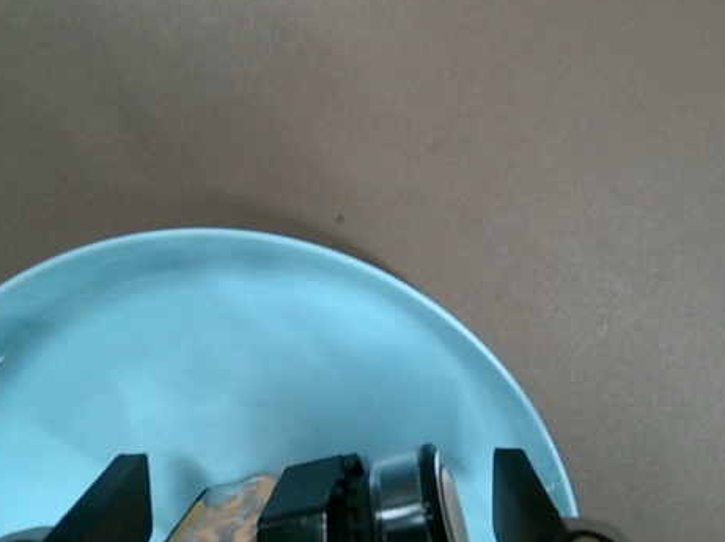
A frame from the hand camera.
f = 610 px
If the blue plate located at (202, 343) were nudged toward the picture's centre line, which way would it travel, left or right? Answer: right
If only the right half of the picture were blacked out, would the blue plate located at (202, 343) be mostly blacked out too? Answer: no
